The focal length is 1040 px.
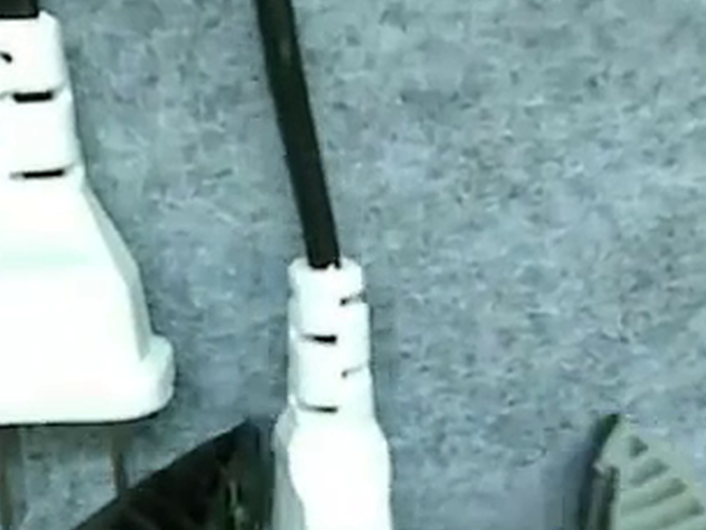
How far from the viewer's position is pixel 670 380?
0.399 feet

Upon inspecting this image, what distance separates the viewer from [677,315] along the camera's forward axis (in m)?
0.118

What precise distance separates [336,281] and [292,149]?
0.015 metres

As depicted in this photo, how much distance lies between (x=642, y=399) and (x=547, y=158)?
3.2 centimetres

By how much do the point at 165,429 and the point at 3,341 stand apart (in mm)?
25

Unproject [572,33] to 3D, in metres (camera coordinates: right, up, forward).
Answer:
(0.022, 0.023, 0.105)

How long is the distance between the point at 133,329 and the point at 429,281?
0.108 ft

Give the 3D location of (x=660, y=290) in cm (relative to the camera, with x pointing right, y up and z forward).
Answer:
(3.4, -0.3, 11.7)

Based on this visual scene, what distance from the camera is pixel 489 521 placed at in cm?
12.9

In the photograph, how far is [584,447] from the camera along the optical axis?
0.126 meters

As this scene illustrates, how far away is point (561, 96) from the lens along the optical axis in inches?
4.24

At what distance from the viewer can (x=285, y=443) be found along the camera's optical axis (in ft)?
0.377

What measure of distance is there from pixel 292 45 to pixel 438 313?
0.034m

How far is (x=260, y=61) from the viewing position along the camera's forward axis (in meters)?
0.107

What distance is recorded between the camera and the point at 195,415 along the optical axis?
12.3 cm

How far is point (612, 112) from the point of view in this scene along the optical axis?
0.108 metres

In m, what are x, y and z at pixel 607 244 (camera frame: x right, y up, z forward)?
(0.028, 0.002, 0.114)

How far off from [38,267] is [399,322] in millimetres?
40
